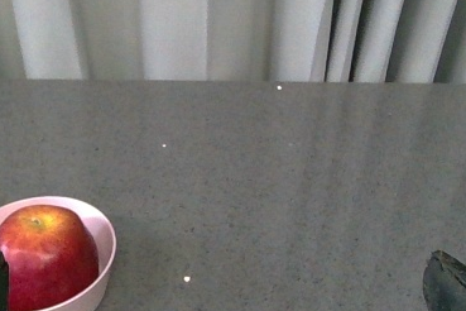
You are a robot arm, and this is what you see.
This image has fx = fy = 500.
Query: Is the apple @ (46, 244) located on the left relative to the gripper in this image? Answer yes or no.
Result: yes
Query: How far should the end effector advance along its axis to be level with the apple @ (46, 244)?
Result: 18.9 centimeters in the pointing direction.
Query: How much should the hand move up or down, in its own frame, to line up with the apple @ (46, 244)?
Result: Go 15.5 centimeters down.
